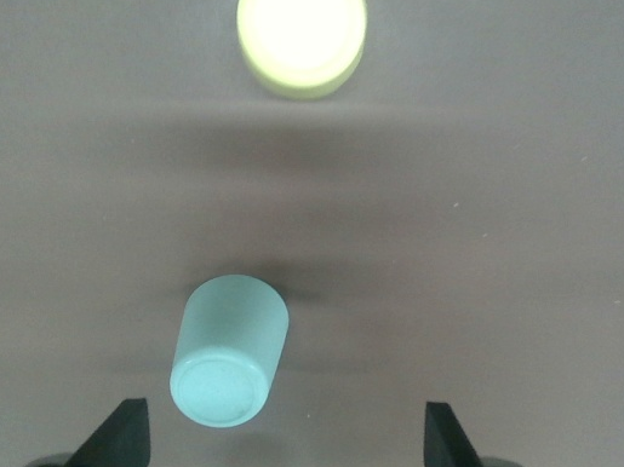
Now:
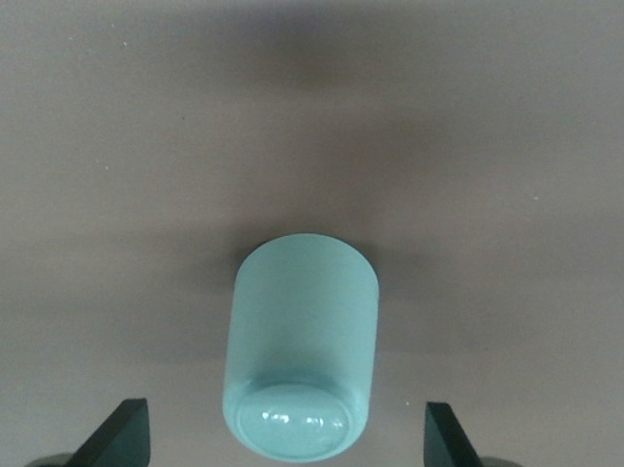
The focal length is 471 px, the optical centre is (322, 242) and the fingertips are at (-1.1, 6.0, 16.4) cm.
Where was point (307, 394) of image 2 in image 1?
[231, 372]
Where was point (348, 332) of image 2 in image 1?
[261, 337]
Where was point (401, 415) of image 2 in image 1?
[303, 425]
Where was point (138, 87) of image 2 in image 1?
[137, 169]
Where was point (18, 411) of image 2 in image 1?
out of view
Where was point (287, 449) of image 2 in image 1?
[212, 415]
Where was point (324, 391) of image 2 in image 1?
[242, 371]
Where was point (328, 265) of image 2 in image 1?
[254, 295]
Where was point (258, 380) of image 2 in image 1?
[198, 359]
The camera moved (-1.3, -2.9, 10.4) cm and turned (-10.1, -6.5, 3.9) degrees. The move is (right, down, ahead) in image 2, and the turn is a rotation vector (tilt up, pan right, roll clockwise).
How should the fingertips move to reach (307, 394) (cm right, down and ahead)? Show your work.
Same point in image 1: (231, 372)
Lens distortion: small
With the camera's turn undone = (231, 372) rotated by (10.1, 6.5, -3.9) degrees = (293, 289)
Disparity in y = 289 - 394 = -105 px
Pixels from centre = 289 - 242 = 47 px
Depth = (focal length * move down - pixels from centre * move ahead) / disparity = (471 * (-2.9) - 47 * 10.4) / (-105) = (-1365.9 - 488.8) / (-105) = -1854.7 / (-105) = 17.7 cm
Right of the camera = (x - centre x) * depth / focal length = (307 - 322) * 17.7 / 471 = -0.6 cm
Down from the camera = (y - centre y) * depth / focal length = (394 - 242) * 17.7 / 471 = 5.7 cm
From the fingertips = (right, down, depth) - fingertips = (-0.6, 5.7, 17.7) - (-1.1, 6.0, 16.4) = (0.5, -0.3, 1.3) cm
Would the fingertips close on that exact spot? maybe
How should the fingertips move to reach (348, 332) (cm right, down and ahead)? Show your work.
Same point in image 1: (261, 337)
Lens distortion: small
With the camera's turn undone = (261, 337) rotated by (10.1, 6.5, -3.9) degrees = (319, 254)
Disparity in y = 254 - 332 = -78 px
Pixels from centre = 254 - 242 = 12 px
Depth = (focal length * move down - pixels from centre * move ahead) / disparity = (471 * (-2.9) - 12 * 10.4) / (-78) = (-1365.9 - 124.8) / (-78) = -1490.7 / (-78) = 19.1 cm
Right of the camera = (x - centre x) * depth / focal length = (348 - 322) * 19.1 / 471 = 1.1 cm
Down from the camera = (y - centre y) * depth / focal length = (332 - 242) * 19.1 / 471 = 3.6 cm
From the fingertips = (right, down, depth) - fingertips = (1.1, 3.6, 19.1) - (-1.1, 6.0, 16.4) = (2.2, -2.4, 2.7) cm
Would the fingertips close on that exact spot? no
